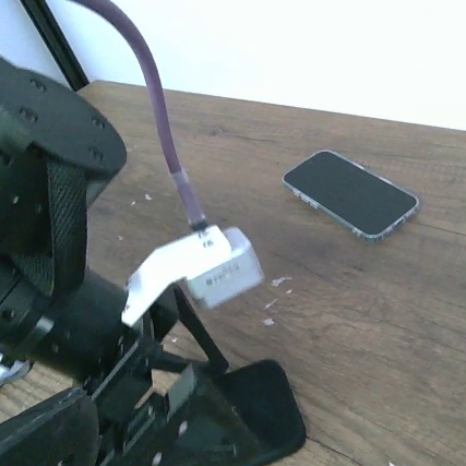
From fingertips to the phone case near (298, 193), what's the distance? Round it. 15 in.
